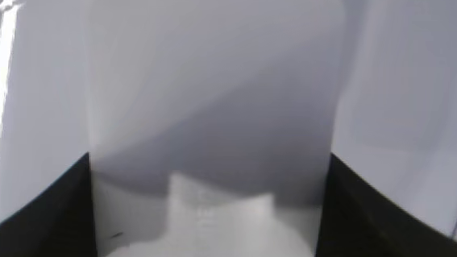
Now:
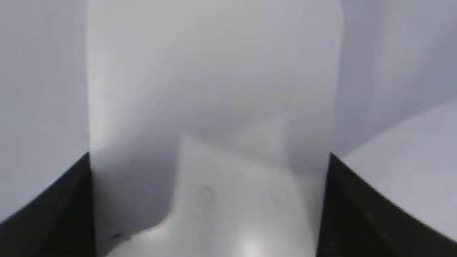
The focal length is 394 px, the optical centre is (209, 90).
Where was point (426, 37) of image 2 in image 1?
out of view
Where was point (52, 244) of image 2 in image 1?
on the gripper
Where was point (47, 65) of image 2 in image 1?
out of view
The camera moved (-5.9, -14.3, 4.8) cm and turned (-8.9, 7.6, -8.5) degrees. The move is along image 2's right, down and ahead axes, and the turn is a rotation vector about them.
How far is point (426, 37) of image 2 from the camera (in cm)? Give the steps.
Match in image 1: out of view, so can't triangulate
Depth by eye ~ 12.2 cm
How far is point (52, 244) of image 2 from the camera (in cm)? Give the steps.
Match in image 1: it moves with the camera, so can't triangulate
Depth by eye ~ 7.7 cm
